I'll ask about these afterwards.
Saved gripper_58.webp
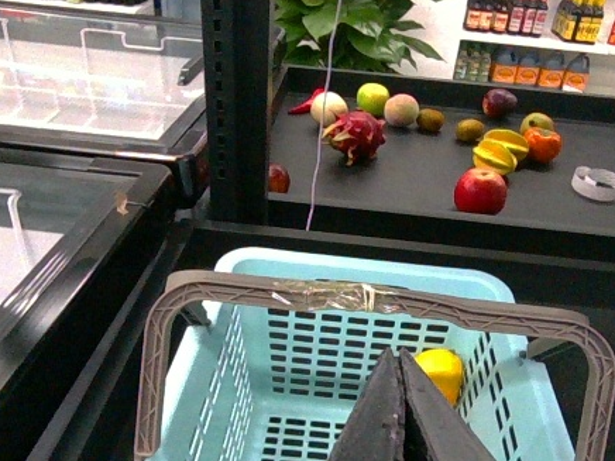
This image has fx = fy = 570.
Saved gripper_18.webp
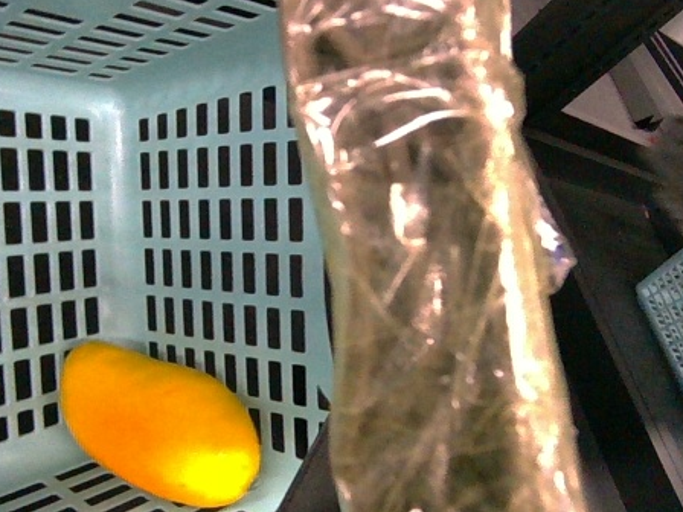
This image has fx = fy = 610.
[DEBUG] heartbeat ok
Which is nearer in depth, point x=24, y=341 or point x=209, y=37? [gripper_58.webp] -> The closer one is point x=24, y=341.
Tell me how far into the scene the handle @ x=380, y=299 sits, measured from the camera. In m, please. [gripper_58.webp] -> Roughly 0.318 m from the viewpoint.
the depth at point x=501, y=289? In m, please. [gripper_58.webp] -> Close to 0.547 m.
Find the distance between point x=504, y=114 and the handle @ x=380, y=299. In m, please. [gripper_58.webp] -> The distance is about 1.294 m.
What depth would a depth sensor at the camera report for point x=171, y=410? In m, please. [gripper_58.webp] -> I'd estimate 0.375 m.
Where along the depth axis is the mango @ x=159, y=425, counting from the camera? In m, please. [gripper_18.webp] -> Maybe 0.262 m.
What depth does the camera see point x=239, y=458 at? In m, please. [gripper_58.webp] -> Its depth is about 0.569 m.
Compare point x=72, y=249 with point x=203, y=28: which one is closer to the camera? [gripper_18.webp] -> Point x=203, y=28, I think.
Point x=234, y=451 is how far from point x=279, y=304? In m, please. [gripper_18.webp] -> approx 0.068 m
